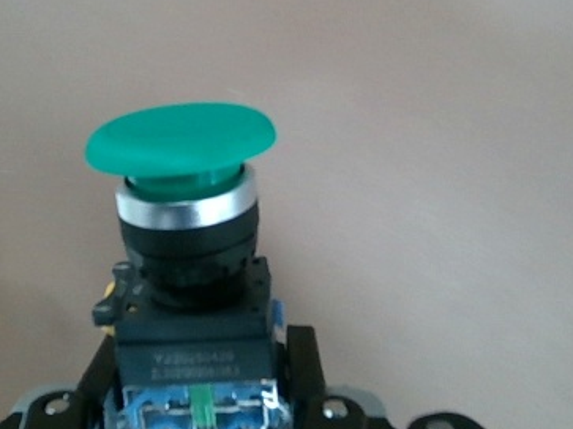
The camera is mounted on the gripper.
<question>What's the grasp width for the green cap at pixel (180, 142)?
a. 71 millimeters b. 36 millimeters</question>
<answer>b</answer>
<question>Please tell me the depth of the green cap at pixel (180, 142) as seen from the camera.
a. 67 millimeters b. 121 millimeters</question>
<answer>b</answer>
